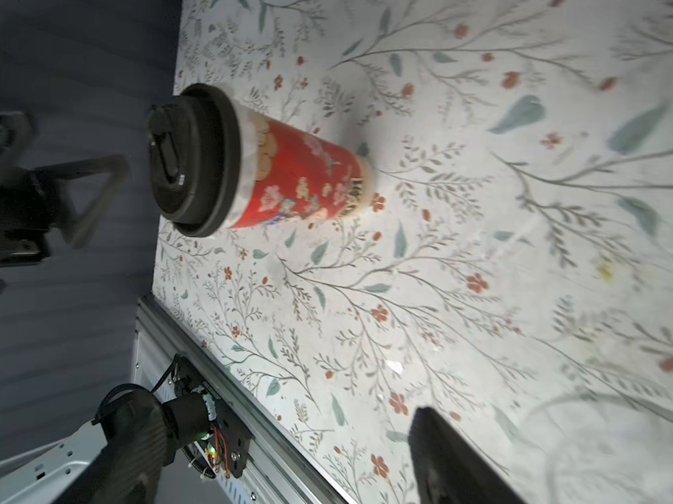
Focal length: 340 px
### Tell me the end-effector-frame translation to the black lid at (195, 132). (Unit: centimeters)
left by 5.5; up by 5.3; forward by 12.5

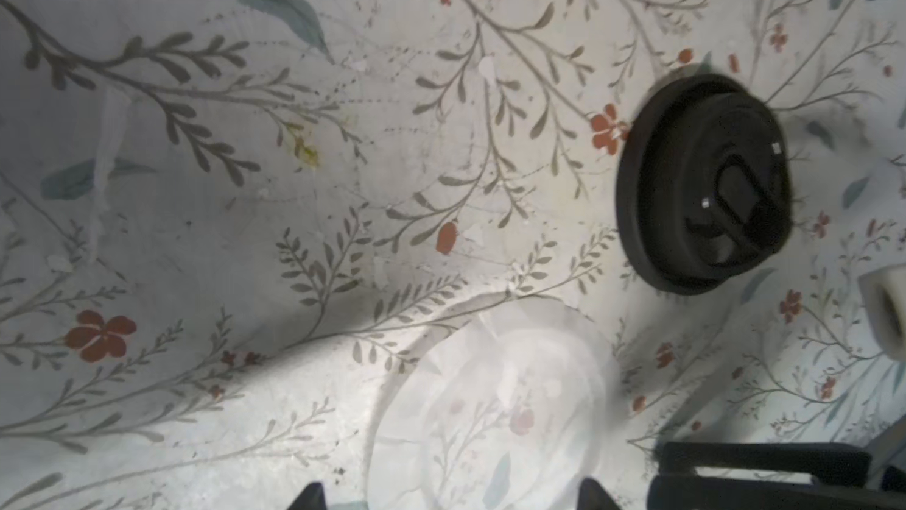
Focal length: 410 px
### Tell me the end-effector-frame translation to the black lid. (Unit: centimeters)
right by 10.0; up by 4.3; forward by 9.5

